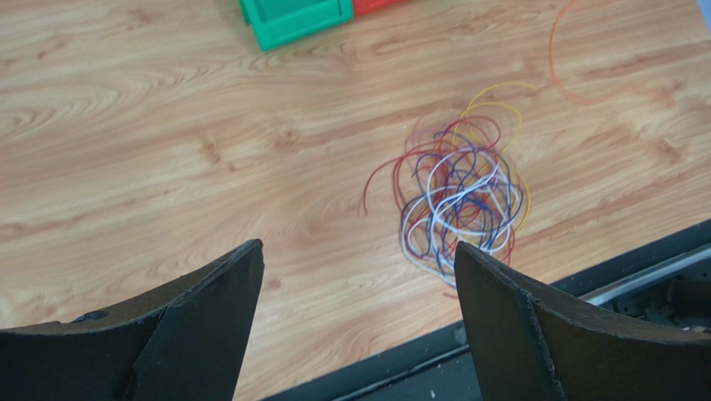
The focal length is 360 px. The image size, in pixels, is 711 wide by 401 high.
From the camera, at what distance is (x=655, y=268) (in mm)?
501

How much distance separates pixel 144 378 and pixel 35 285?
1.403ft

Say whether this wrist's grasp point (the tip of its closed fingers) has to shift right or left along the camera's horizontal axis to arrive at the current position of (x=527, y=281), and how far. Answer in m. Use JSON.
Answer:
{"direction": "right", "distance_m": 0.048}

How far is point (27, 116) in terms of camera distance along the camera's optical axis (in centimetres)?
38.8

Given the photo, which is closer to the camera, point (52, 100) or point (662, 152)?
point (52, 100)

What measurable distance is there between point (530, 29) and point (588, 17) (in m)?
0.104

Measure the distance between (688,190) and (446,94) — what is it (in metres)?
0.394

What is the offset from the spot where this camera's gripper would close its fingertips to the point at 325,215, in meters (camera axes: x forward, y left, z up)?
(0.281, 0.042, 0.005)

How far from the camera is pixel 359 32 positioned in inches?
18.35

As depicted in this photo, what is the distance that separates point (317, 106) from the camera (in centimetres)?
44.5

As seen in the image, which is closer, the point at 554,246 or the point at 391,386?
the point at 391,386

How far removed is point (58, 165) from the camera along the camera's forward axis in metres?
0.387

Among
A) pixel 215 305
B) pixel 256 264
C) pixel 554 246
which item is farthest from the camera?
pixel 554 246

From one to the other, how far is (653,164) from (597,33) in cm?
21.1

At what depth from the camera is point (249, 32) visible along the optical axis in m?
0.441

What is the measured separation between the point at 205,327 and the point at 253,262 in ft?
0.133

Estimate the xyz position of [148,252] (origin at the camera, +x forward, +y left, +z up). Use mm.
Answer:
(392, 234, -54)

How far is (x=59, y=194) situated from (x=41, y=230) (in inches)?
1.65

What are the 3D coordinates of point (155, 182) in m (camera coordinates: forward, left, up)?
(0.402, 0.231, 0.024)

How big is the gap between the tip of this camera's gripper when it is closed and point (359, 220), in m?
0.287

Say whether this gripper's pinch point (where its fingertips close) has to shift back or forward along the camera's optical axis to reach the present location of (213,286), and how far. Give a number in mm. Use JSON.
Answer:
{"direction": "back", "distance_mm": 52}

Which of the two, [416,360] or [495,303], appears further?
[416,360]

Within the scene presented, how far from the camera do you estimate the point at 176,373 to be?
78 millimetres

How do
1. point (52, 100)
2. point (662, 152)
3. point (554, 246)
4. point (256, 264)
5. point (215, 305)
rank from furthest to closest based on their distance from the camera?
point (662, 152)
point (554, 246)
point (52, 100)
point (256, 264)
point (215, 305)

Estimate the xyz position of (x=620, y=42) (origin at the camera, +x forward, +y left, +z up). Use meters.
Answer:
(0.537, -0.391, 0.243)

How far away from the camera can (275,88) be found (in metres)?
0.439

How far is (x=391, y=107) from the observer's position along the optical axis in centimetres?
46.2
